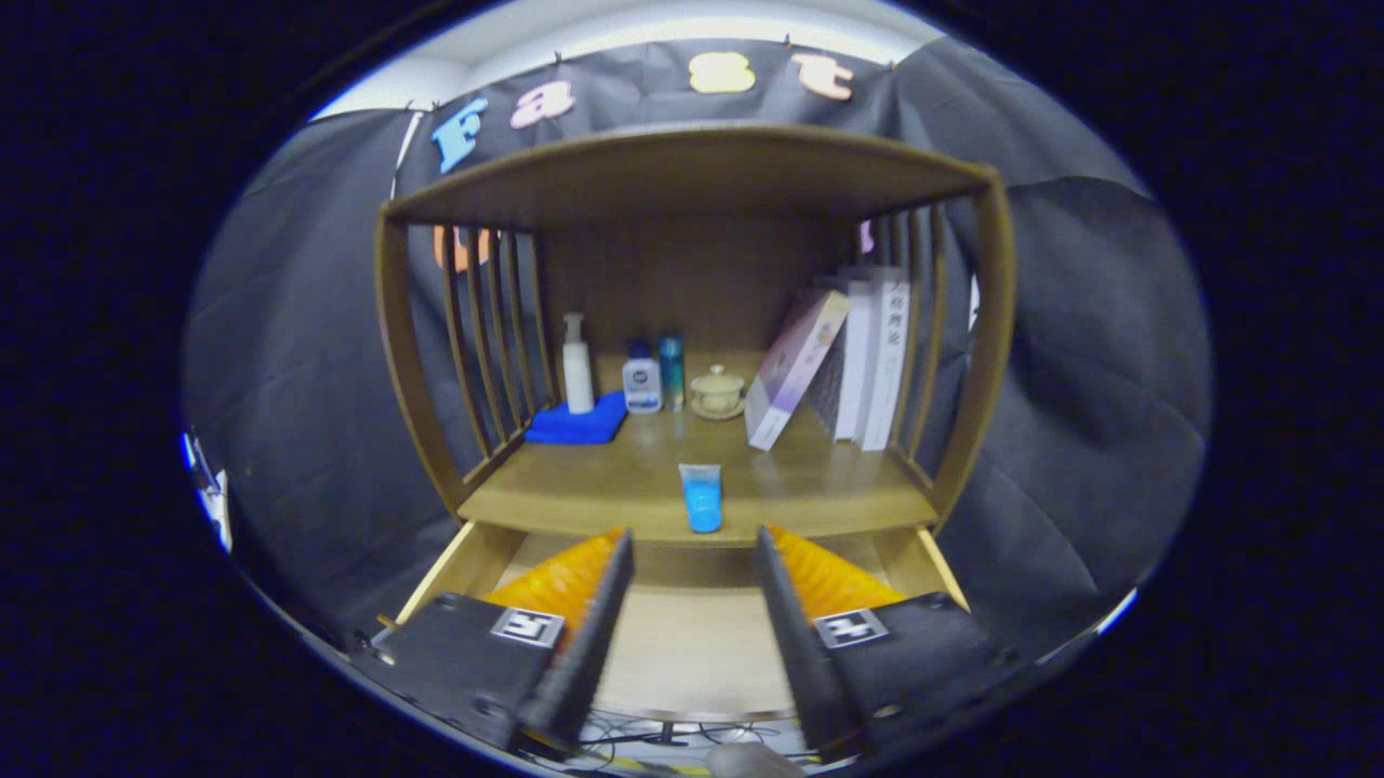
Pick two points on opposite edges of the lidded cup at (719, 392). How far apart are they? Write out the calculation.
True size: about 8.0 cm
Edges: (691, 392), (744, 392)
Size in the image = 744 - 691 = 53 px
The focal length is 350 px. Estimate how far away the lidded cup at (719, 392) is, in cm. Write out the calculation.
Distance from the camera = focal length * true size / size in the image = 350 * 8.0 / 53 = 52.8 cm
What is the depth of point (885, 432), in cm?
40.9
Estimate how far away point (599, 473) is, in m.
0.406
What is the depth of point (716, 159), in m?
0.244
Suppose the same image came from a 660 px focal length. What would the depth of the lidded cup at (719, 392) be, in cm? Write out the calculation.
Distance from the camera = focal length * true size / size in the image = 660 * 8.0 / 53 = 99.6 cm
